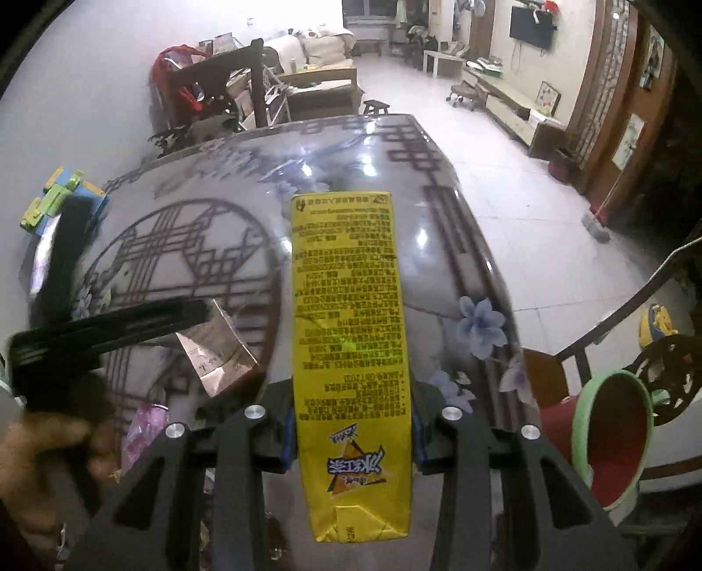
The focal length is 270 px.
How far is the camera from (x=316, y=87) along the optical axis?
1.623 meters

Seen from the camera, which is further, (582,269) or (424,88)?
(424,88)

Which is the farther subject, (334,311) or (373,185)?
(373,185)

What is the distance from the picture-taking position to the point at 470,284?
0.829ft

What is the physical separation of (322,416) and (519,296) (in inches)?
51.14

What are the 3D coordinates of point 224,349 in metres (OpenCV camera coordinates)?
(-0.103, 0.044, 0.200)

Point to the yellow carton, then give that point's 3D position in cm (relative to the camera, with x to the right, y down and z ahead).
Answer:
(351,352), at (0.0, 1.8, 8.7)

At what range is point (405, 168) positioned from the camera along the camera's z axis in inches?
14.13

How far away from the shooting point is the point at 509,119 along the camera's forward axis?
6.321 feet

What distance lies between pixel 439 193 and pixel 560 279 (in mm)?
1308

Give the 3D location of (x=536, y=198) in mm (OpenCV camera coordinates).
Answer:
(1316, -686, 1487)

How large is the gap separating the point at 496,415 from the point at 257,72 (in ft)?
3.411

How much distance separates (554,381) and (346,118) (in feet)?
2.421

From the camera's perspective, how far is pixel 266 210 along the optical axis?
32.2cm

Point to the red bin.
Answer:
[614, 439]

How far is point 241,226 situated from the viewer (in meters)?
0.311

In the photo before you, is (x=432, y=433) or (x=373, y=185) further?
(x=373, y=185)

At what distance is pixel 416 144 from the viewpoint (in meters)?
0.398

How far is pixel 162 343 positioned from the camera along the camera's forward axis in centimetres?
23.2
